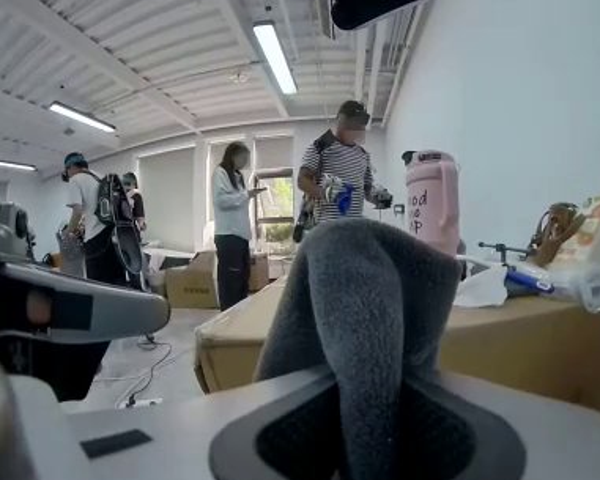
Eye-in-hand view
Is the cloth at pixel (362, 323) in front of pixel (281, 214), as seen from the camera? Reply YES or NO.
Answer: YES
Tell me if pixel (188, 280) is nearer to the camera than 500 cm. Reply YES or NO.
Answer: YES
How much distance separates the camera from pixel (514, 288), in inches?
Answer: 11.5 in or so.
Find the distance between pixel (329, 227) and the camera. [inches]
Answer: 4.2 in, roughly.
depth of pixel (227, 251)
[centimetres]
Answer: 195.1 cm.
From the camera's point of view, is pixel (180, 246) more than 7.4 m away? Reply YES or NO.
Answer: NO
